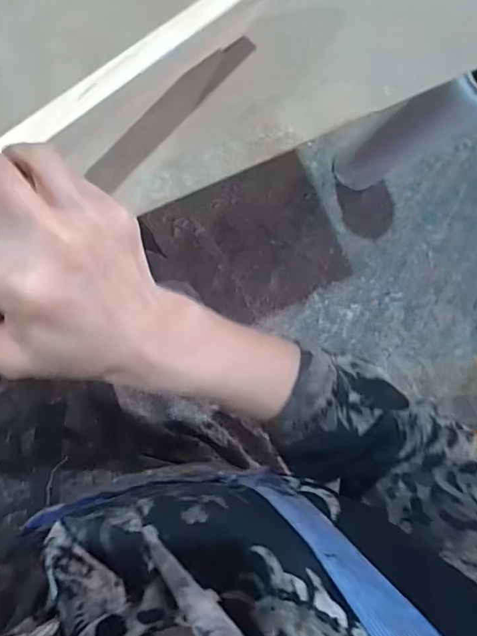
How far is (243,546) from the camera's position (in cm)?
21.7

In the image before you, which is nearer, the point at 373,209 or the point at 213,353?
the point at 213,353

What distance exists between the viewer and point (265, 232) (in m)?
1.152

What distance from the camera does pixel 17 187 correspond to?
0.621ft

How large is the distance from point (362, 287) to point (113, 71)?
3.282 ft

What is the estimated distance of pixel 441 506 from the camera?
0.265 meters

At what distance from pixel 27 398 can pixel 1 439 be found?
0.139 feet

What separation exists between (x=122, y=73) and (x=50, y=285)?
0.513 ft

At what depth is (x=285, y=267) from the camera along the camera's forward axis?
1.166 m

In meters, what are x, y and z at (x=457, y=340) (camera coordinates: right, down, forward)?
(0.518, 0.042, 1.263)

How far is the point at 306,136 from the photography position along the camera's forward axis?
0.413 meters

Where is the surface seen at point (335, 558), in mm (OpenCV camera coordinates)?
(38, 96, 219)

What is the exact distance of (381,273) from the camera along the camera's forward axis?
1.210 metres

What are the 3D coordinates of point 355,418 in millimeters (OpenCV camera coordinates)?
(63, 53, 291)

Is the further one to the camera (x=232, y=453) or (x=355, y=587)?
(x=232, y=453)

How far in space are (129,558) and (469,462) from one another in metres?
0.185

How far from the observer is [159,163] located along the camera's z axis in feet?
1.290

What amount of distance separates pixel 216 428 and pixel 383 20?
1.310 feet

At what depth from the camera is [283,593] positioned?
0.682ft

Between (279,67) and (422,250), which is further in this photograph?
(422,250)

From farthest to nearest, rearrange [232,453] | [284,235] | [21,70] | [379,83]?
[284,235] → [232,453] → [379,83] → [21,70]

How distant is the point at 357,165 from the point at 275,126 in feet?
2.583

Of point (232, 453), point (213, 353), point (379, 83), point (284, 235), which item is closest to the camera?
point (213, 353)
